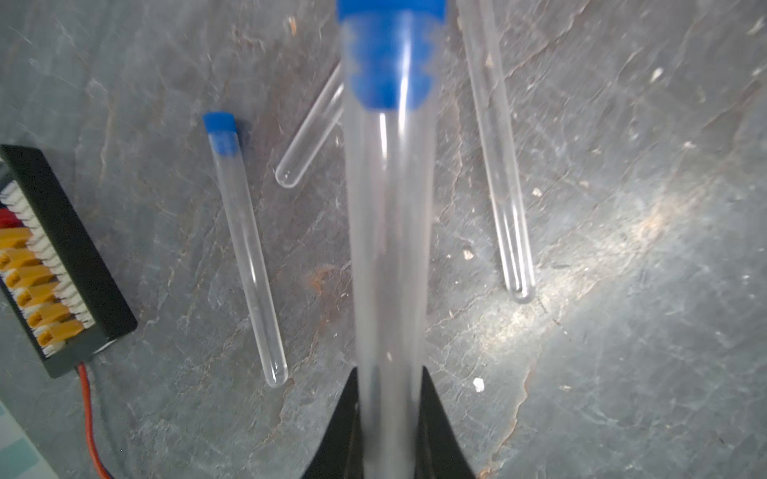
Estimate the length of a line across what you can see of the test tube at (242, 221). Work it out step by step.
Physical size: about 16.4 cm
Opposite edges: (217, 112), (280, 385)
Apparent size = sqrt((280 - 217)^2 + (385 - 112)^2) = 280 px
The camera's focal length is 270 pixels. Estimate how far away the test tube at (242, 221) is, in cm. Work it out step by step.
Depth = focal length * physical size / apparent size = 270 * 16.4 / 280 = 15.8 cm
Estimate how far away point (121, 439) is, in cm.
21.2
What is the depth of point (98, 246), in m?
0.19
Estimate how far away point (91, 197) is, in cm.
19.0
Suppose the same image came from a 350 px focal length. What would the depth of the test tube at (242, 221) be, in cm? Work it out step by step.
Depth = focal length * physical size / apparent size = 350 * 16.4 / 280 = 20.5 cm
